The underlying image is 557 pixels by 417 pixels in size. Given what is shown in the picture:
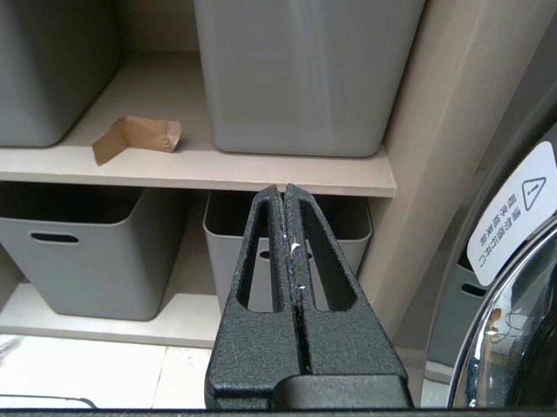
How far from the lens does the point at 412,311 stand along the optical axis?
0.56 metres

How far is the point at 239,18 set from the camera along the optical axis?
39.2 centimetres

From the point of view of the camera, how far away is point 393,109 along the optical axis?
1.641 ft

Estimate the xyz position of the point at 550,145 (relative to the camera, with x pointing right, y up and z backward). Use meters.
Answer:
(0.161, 0.038, -0.234)

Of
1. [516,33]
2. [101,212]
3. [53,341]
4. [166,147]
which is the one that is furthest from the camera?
[101,212]

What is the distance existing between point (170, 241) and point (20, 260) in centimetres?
28.3

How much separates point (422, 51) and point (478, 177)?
0.15 metres

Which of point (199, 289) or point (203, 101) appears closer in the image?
point (203, 101)

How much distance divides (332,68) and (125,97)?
38.4 centimetres

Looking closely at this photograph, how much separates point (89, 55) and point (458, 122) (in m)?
0.56

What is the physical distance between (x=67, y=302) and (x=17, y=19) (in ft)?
1.72

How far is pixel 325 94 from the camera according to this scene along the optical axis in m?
0.45

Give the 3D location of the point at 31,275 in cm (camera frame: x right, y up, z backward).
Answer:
(-45.6, -12.4, -66.0)

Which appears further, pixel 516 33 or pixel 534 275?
pixel 516 33

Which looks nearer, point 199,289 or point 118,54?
point 118,54

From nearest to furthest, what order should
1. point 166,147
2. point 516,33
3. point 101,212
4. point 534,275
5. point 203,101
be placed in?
point 534,275
point 516,33
point 166,147
point 203,101
point 101,212

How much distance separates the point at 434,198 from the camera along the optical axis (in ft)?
1.43

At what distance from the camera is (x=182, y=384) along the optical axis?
708 millimetres

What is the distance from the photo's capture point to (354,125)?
1.596ft

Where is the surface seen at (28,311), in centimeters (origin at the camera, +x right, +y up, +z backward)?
(-53.2, -22.0, -75.9)

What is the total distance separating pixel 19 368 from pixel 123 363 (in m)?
0.21

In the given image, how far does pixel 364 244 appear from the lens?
0.58 meters

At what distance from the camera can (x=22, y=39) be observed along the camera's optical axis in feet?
1.39
